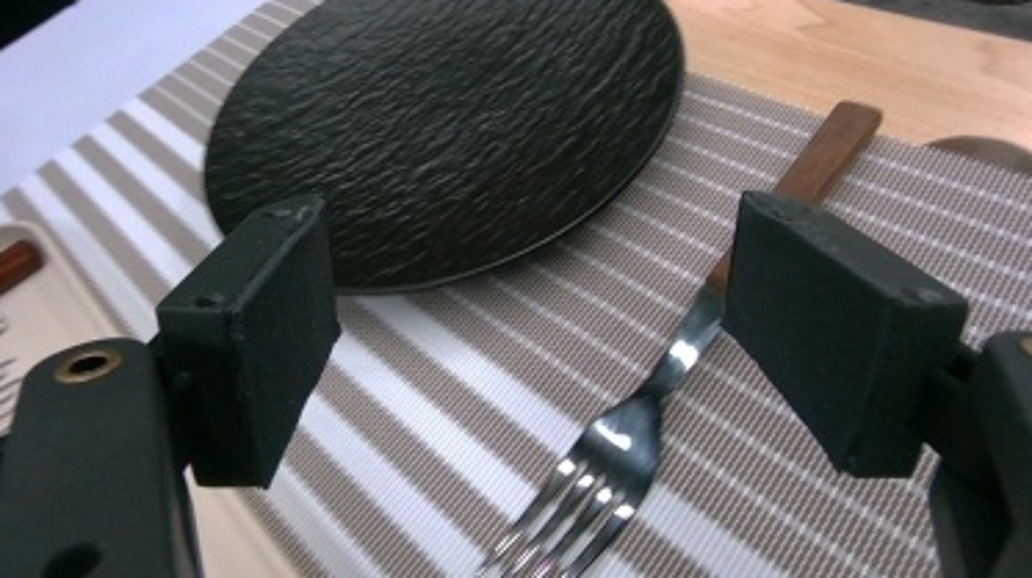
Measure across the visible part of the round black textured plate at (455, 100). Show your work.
Real size ≈ 20.0 cm
Opposite edges: (214, 209), (674, 25)
Apparent size = √((674 − 214)² + (209 − 25)²) = 495 px
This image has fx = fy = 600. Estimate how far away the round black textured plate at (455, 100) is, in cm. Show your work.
Depth = focal length × real size / apparent size = 600 × 20.0 / 495 = 24.2 cm
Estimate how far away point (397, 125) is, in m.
0.27
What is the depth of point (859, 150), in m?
0.21
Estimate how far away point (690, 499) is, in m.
0.16
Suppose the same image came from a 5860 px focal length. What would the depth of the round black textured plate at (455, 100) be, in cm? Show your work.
Depth = focal length × real size / apparent size = 5860 × 20.0 / 495 = 236.8 cm
